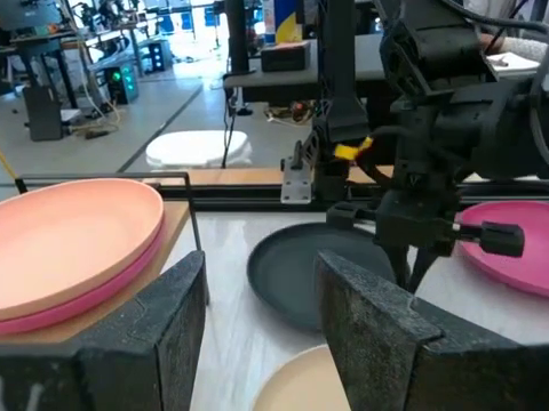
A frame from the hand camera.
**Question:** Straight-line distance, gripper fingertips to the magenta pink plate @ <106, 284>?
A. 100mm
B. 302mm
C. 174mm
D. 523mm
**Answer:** C

